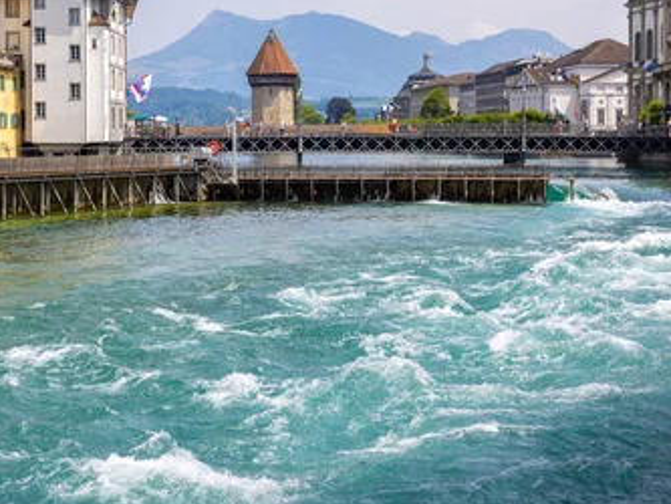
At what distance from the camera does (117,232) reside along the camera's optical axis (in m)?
56.7

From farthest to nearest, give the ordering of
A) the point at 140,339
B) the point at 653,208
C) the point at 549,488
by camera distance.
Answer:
the point at 653,208 > the point at 140,339 > the point at 549,488

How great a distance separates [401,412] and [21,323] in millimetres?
12315

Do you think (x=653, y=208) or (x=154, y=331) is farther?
(x=653, y=208)

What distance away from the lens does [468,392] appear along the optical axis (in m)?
23.7

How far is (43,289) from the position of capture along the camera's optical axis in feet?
123

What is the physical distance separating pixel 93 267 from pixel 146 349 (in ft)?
51.1

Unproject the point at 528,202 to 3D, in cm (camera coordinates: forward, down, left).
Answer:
(7615, -280, -1092)

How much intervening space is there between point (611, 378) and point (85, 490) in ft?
35.0

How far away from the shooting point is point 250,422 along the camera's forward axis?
71.5ft

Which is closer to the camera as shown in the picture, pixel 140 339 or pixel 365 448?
pixel 365 448

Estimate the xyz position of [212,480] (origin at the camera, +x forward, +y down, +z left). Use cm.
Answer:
(1849, 314, 169)

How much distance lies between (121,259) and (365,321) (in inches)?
643

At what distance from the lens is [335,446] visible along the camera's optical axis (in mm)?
20355

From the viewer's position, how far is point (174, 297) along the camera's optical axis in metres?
36.2

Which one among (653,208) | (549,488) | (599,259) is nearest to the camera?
(549,488)

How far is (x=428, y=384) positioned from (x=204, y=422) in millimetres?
4562

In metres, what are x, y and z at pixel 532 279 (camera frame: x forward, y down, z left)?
(38.25, 0.76, -5.58)

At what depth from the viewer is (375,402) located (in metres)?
23.2

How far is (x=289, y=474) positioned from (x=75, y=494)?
2.99 metres

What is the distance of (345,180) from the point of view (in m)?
79.6

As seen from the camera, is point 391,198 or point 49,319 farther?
point 391,198

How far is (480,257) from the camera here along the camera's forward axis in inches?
1785
